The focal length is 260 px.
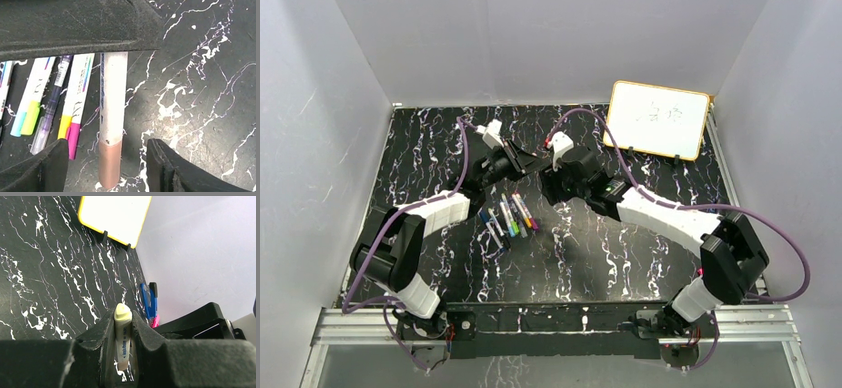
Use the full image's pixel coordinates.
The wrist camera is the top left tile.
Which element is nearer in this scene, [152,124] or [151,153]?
[151,153]

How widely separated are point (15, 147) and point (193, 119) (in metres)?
0.21

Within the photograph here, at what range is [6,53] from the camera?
0.304ft

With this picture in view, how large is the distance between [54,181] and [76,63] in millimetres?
205

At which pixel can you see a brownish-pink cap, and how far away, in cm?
(109,165), 16.1 cm

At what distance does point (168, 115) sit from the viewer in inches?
11.37

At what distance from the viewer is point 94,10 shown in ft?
0.33

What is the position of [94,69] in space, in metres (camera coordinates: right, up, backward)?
(-0.039, 0.030, -0.303)

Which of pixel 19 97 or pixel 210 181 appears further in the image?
pixel 19 97

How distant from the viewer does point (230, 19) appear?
0.30 m

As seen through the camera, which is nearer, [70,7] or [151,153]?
[70,7]

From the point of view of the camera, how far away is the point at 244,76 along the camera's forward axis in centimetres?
29.1

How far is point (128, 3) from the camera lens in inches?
4.05

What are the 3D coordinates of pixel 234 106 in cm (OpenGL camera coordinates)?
(11.7, -1.2, -28.6)

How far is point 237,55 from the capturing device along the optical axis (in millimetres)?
295

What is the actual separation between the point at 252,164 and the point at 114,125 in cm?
19.6

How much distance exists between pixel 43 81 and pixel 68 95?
34 mm

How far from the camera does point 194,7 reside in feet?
1.01
